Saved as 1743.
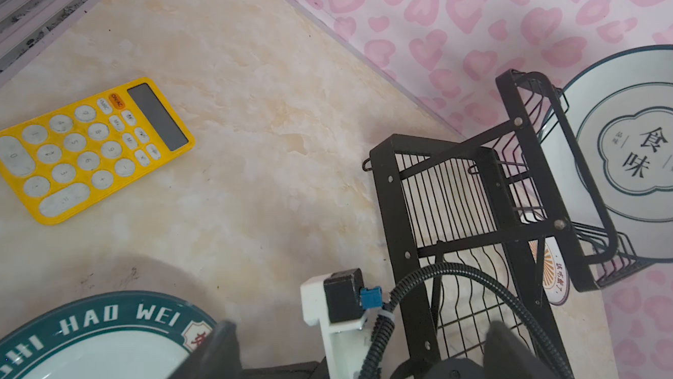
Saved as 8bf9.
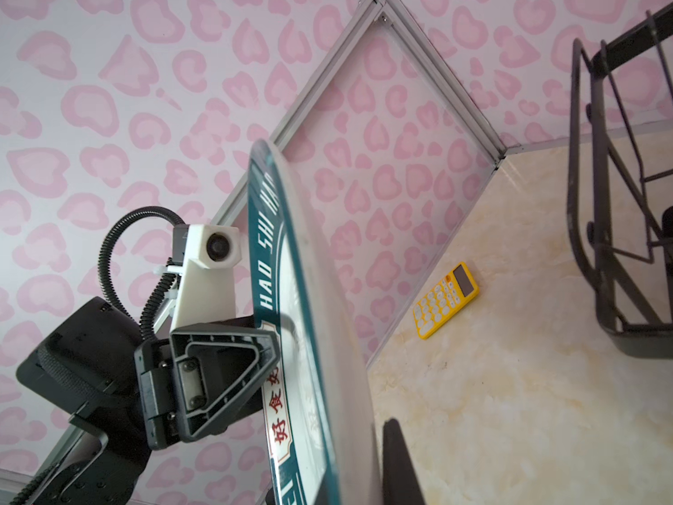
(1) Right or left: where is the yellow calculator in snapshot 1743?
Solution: left
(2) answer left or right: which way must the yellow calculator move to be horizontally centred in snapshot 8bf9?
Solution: left
